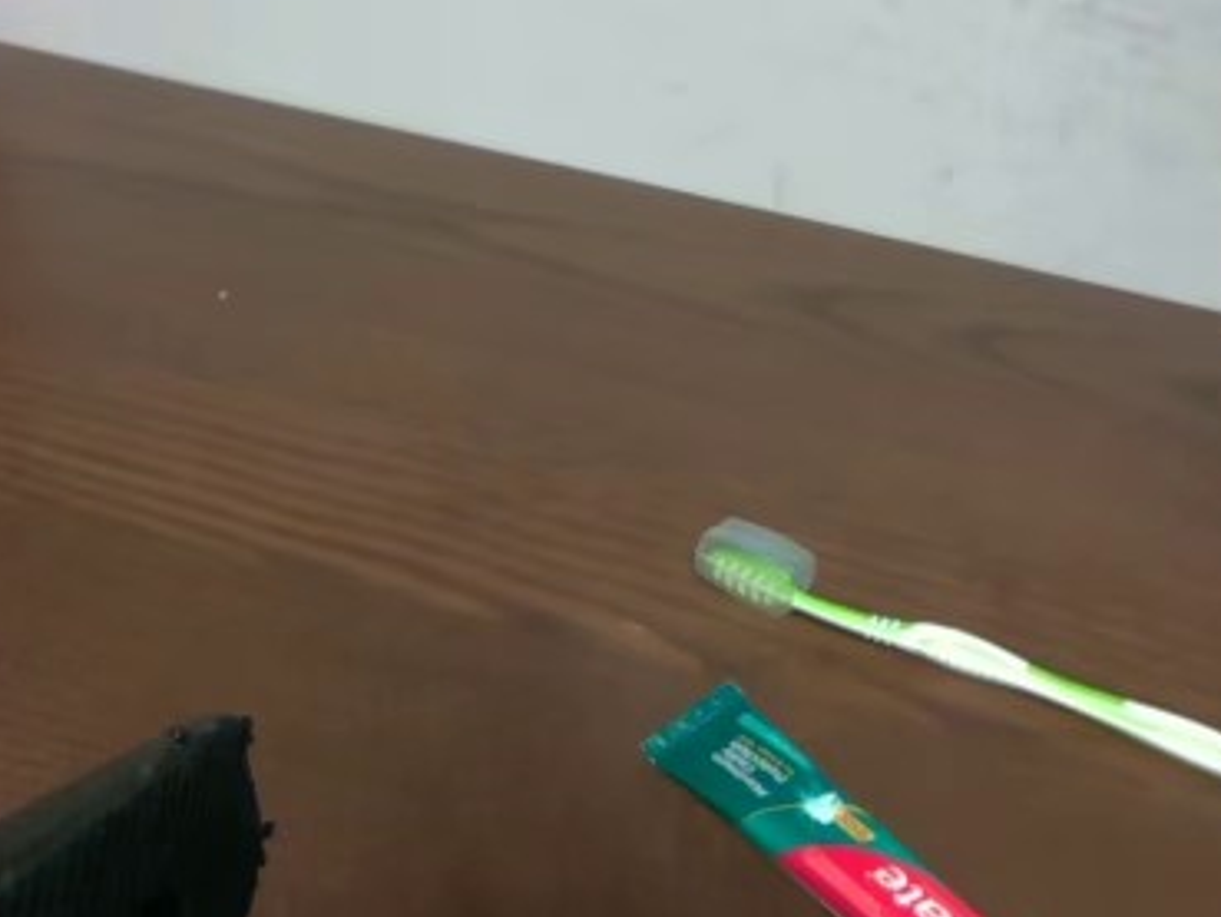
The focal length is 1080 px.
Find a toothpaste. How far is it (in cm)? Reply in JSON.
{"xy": [723, 749], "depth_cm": 29.1}
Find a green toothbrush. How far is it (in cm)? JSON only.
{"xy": [752, 561], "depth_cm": 35.5}
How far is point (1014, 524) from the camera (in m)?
0.412
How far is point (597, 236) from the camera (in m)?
0.561
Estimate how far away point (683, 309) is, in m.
0.515
